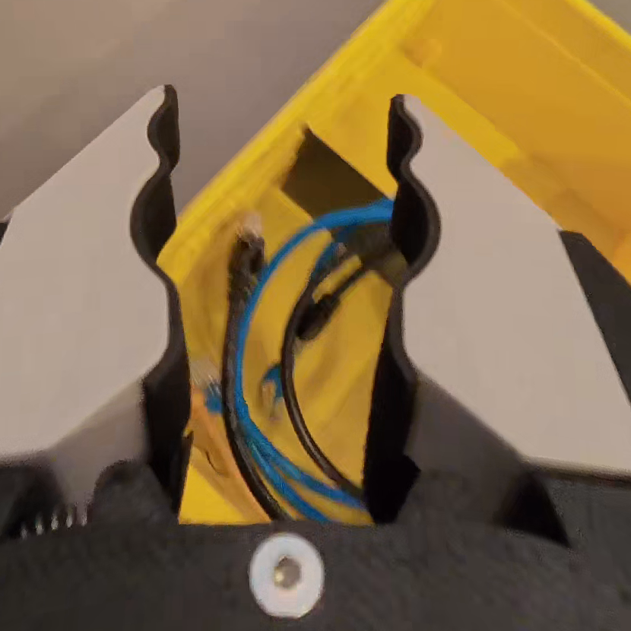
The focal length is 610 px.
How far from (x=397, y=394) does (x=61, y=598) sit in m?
0.041

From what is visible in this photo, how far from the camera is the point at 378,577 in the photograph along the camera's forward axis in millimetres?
57

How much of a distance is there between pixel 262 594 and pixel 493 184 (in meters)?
0.071

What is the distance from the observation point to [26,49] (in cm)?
30.5

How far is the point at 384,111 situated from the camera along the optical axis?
36.0 cm

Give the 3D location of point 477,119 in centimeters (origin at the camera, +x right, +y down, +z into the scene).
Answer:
(10.4, -12.8, 37.8)

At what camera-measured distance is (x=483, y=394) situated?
74mm

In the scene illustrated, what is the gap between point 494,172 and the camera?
104 mm

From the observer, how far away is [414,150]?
107 mm

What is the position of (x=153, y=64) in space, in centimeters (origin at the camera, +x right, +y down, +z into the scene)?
(-9.3, -14.6, 32.5)

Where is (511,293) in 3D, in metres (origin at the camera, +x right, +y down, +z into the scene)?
(0.026, -0.004, 0.085)

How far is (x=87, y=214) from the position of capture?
9.1 centimetres

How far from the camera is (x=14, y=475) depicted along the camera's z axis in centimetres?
6.5

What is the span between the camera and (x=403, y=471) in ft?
1.012
